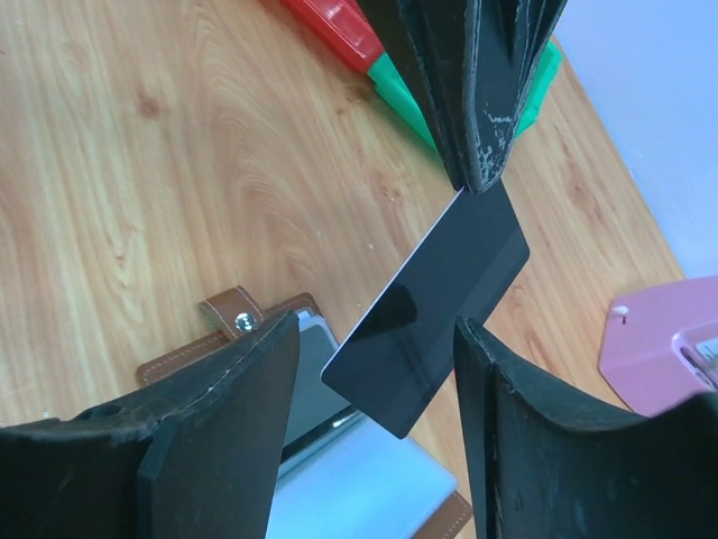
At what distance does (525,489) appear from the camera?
68 mm

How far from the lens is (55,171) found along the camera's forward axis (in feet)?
0.828

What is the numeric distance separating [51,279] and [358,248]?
0.573ft

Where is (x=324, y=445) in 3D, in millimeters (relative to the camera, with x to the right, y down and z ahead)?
(-17, 91, 252)

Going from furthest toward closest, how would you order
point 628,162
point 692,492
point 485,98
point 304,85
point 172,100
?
point 628,162 > point 304,85 > point 172,100 > point 485,98 > point 692,492

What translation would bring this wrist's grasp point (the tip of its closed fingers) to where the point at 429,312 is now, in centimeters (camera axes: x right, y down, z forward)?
(1.7, -0.4, 0.1)

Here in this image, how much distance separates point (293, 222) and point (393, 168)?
110 mm

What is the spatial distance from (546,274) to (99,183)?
14.04 inches

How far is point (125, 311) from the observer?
242 millimetres

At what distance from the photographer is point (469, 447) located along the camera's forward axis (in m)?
0.117

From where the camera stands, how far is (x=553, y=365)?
0.385 metres

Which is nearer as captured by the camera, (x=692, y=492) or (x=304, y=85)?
(x=692, y=492)

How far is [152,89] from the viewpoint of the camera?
301 mm

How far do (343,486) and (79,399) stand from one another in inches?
4.92

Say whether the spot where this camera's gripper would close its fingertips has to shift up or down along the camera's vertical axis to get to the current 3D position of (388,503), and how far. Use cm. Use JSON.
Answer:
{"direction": "down", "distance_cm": 9.1}

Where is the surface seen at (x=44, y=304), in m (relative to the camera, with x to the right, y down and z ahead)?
(-0.141, 0.016, 0.226)

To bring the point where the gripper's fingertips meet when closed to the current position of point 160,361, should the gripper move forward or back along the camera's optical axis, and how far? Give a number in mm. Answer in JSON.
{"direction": "forward", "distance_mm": 87}

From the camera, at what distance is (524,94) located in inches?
5.41

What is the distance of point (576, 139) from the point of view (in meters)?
0.577

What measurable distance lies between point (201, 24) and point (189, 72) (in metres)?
0.049

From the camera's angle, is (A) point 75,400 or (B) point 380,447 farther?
(B) point 380,447

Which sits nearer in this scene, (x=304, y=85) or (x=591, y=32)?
(x=304, y=85)

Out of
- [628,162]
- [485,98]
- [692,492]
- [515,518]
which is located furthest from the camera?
[628,162]

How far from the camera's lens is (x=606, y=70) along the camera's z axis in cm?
63.2

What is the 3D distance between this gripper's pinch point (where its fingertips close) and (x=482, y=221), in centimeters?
4.8

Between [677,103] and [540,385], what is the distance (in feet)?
2.118

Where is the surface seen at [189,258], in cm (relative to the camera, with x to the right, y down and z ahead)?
(-9.2, -0.6, 26.9)
